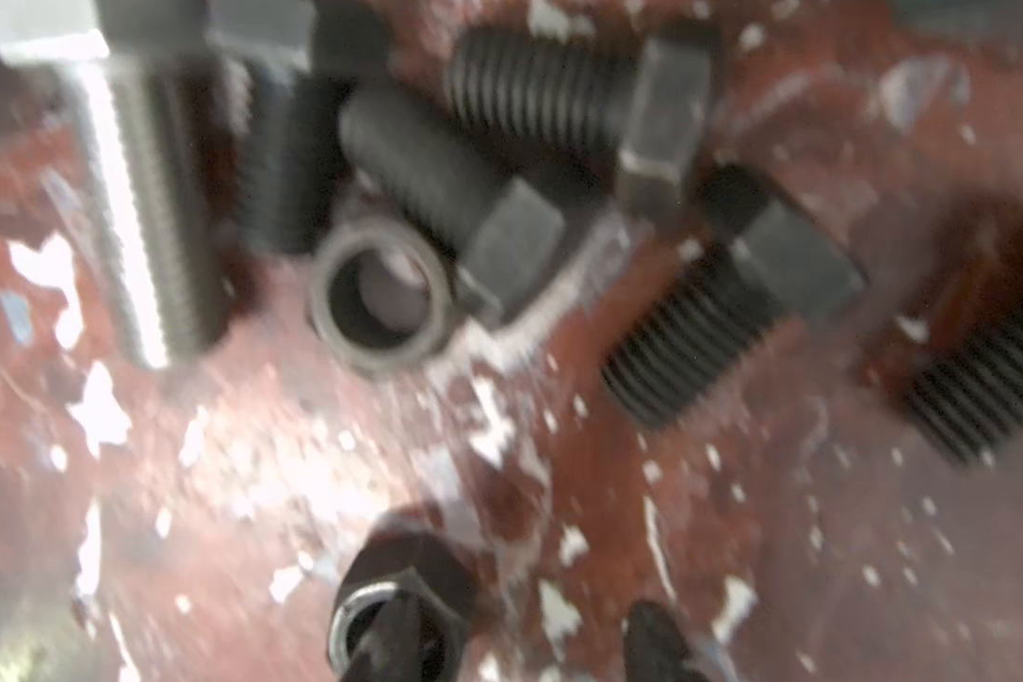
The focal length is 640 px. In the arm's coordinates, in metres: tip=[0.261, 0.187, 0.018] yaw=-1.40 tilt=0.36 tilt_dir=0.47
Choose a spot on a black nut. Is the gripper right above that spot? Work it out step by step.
Black nut: pixel (431, 579)
Spot straight below the gripper: (516, 587)
Error right in the picture ≈ -0.012 m
Error up in the picture ≈ 0.005 m
Picture right, in the arm's axes = (cos(yaw), sin(yaw)) = (cos(-1.40), sin(-1.40)) = (0.170, -0.985)
Picture up, in the arm's axes = (-sin(yaw), cos(yaw)) = (0.985, 0.170)
Move = error right × picture right + error up × picture up = -0.012 × (0.170, -0.985) + 0.005 × (0.985, 0.170) = (0.003, 0.013) m
Target = tip + move = (0.261, 0.187) + (0.003, 0.013) = (0.264, 0.200) m
Distance to move = √(0.003² + 0.013²) = 0.013 m
Lined up (within 0.02 m)? 0.013 < 0.02, so yes
